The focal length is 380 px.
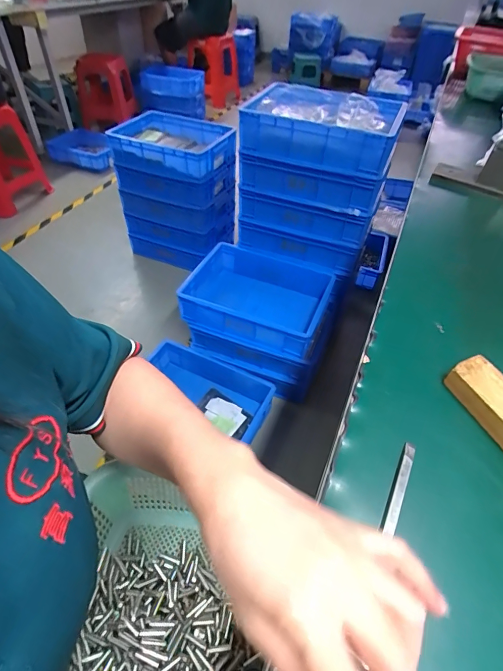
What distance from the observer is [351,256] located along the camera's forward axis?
1134mm

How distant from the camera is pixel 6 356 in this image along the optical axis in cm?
20.2

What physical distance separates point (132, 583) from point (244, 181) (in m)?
1.037

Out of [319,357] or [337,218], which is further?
[319,357]

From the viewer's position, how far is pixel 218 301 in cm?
108.2

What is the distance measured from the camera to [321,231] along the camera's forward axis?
3.673ft

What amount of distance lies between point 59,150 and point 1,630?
2.592 metres

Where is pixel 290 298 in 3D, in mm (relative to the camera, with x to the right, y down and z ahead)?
(131, -124, 1275)

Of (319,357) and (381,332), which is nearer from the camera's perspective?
(381,332)

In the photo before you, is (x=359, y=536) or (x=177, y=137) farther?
(x=177, y=137)

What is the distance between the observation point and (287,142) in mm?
1004

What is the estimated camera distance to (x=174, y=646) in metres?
0.317

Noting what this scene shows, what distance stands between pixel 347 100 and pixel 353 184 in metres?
0.254

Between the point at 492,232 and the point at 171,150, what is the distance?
3.460 feet

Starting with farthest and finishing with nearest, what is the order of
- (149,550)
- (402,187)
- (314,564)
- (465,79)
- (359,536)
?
(402,187), (465,79), (149,550), (359,536), (314,564)

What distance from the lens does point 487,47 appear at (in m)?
1.030

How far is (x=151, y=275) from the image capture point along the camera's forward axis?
1.814m

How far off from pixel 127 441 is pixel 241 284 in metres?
1.066

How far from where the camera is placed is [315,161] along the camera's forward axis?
100.2cm

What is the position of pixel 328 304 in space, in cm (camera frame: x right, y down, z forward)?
(25.3, -10.1, 126.1)

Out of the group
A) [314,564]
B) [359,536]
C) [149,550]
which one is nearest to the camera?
[314,564]

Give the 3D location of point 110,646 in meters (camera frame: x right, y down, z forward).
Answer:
(-0.118, 0.261, 0.320)

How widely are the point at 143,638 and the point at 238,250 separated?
1107 mm
